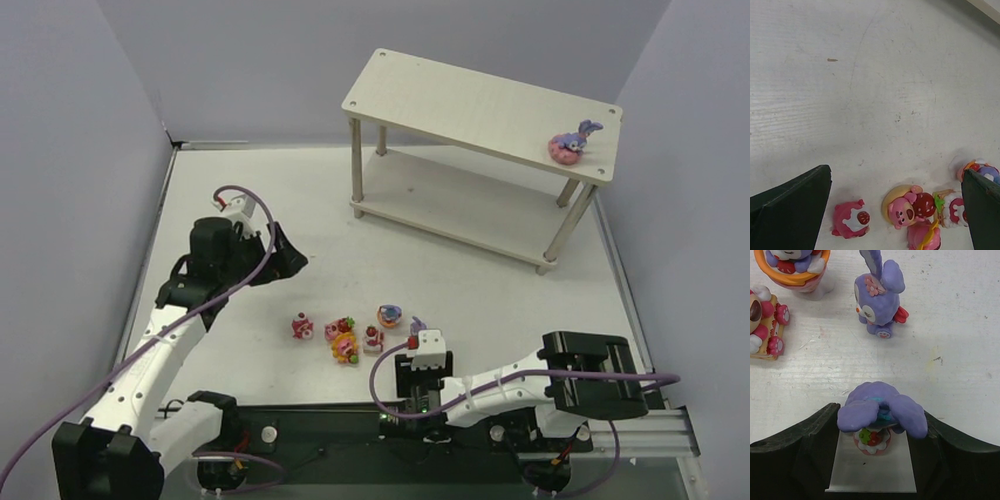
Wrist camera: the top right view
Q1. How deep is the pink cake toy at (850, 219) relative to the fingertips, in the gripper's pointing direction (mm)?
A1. about 17 mm

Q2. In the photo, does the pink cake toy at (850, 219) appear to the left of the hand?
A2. yep

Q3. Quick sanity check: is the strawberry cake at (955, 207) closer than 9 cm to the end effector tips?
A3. nope

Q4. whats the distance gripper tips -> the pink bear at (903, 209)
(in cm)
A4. about 16.6 cm

